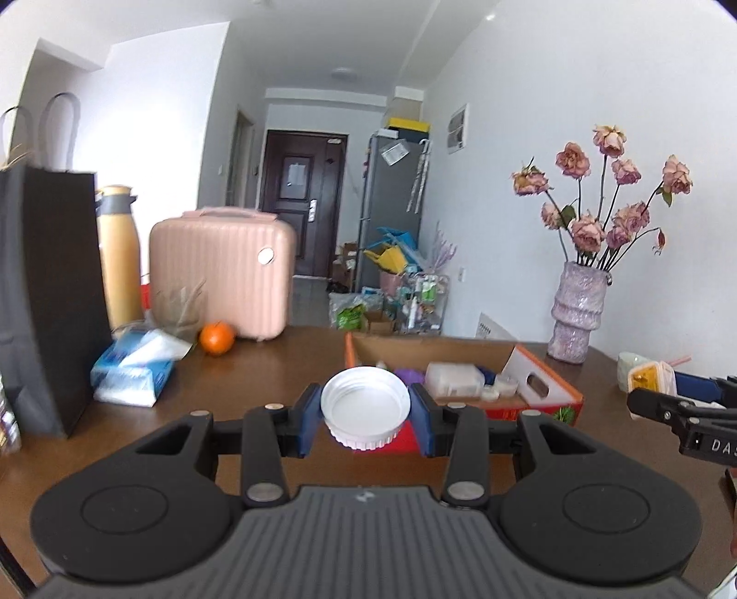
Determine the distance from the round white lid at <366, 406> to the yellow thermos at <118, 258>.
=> about 0.686 meters
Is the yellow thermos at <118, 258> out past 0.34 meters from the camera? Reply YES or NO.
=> YES
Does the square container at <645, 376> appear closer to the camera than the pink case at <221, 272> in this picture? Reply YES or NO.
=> YES
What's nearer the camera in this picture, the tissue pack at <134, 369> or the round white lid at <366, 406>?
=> the round white lid
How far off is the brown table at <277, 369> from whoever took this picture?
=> about 0.567 meters
